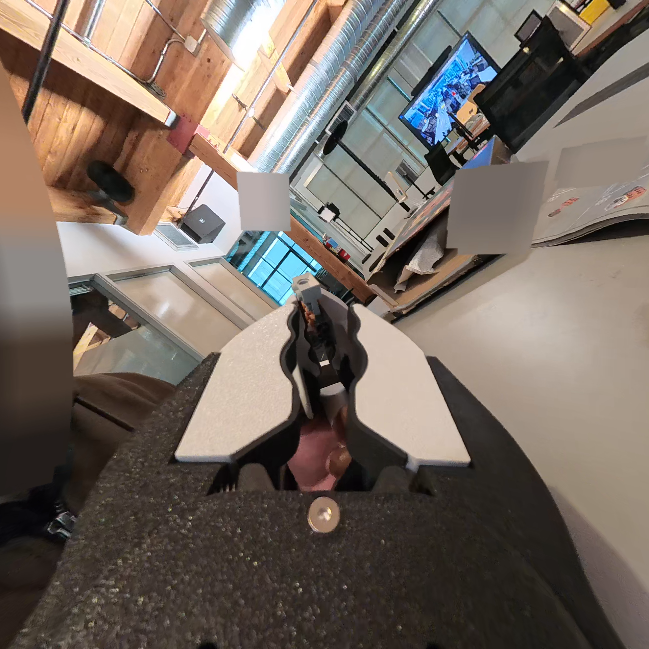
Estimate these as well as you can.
the spot at pixel (502, 356) range from camera (m) = 0.22
the spot at pixel (246, 53) behind the spot at pixel (351, 432) (depth) (m) = 2.13
depth of the spot at pixel (133, 23) (m) = 2.24
viewer distance to the spot at pixel (293, 51) (m) = 3.83
